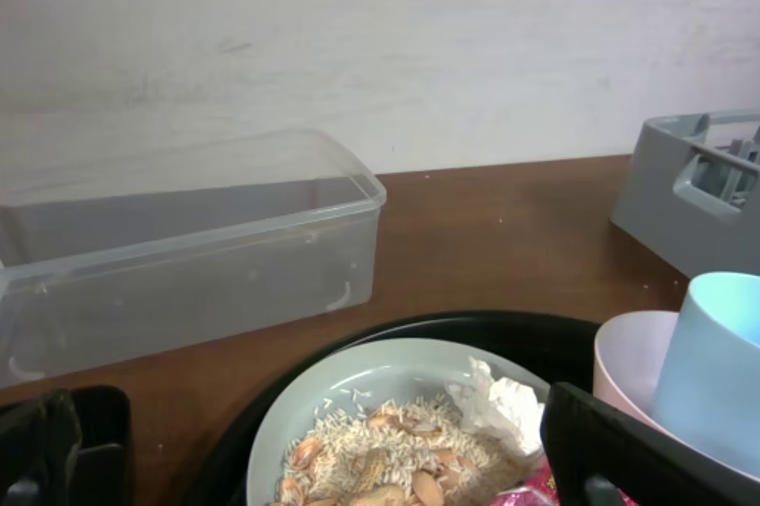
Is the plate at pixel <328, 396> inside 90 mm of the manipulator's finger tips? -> no
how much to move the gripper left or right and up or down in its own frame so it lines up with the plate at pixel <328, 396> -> right by 9 mm; down by 145 mm
